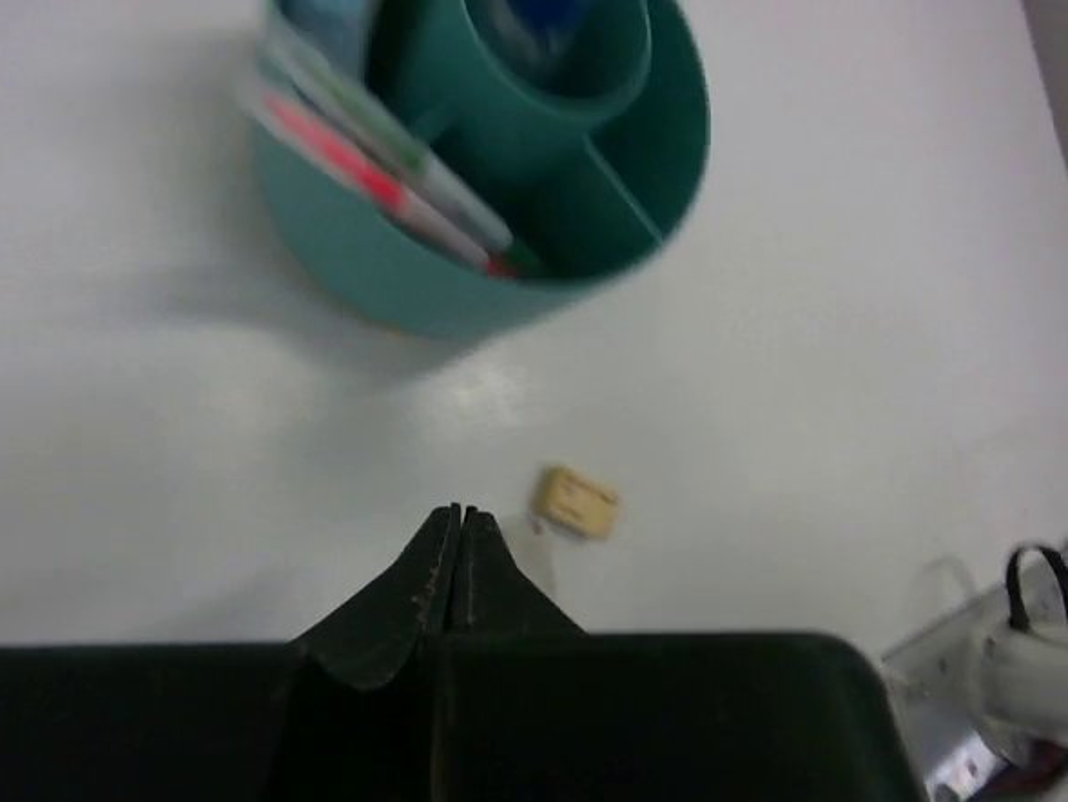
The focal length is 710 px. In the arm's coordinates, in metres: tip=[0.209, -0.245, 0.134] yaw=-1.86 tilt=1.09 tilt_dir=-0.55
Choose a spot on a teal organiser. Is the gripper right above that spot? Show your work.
Teal organiser: pixel (590, 162)
Spot straight below the gripper: (321, 537)
Offset right in the image ~ 0.060 m
Offset up in the image ~ 0.116 m
Image right, in the arm's axes = (cos(yaw), sin(yaw)) = (cos(-1.86), sin(-1.86)) = (-0.285, -0.958)
Image up, in the arm's axes = (-sin(yaw), cos(yaw)) = (0.958, -0.285)
Move = offset right * image right + offset up * image up = 0.060 * (-0.285, -0.958) + 0.116 * (0.958, -0.285) = (0.094, -0.091) m
Target = tip + move = (0.209, -0.245) + (0.094, -0.091) = (0.303, -0.336) m
Distance to move = sqrt(0.094**2 + (-0.091)**2) = 0.131 m
Lined up (within 0.02 m)? 0.131 >= 0.02, so no
